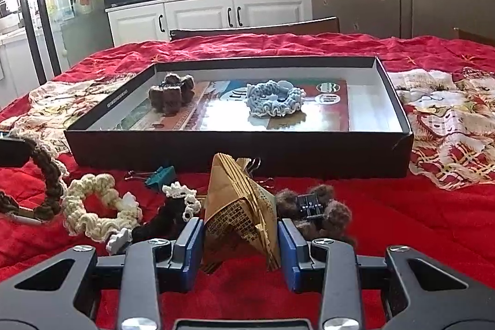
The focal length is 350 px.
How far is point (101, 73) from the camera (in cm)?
63.5
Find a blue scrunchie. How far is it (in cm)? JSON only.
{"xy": [270, 98], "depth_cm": 39.4}
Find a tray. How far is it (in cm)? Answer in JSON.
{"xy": [358, 133], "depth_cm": 24.6}
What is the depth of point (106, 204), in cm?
24.2
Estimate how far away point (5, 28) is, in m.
2.808
